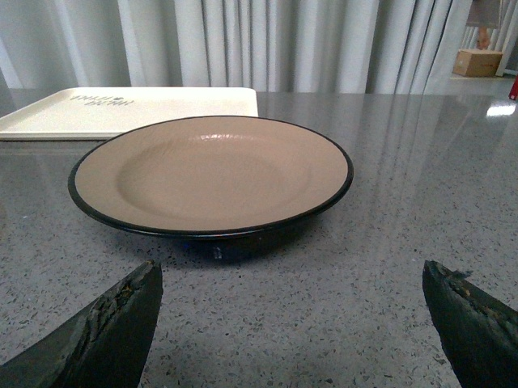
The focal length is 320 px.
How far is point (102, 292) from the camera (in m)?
0.203
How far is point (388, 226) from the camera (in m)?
0.267
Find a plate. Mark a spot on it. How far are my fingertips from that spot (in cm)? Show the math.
Where the fingertips would meet: pixel (284, 270), depth ≈ 10.0 cm
Plate: pixel (209, 177), depth ≈ 29.5 cm
Ahead = object depth - fingertip depth = 29.5 - 10.0 = 19.5 cm
Right of the fingertips ≈ -5.4 cm
Down from the fingertips ≈ -4.1 cm
Distance = √(ahead² + right² + down²) = √(19.5² + (-5.4)² + (-4.1)²) = 20.6 cm
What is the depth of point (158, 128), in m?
0.328
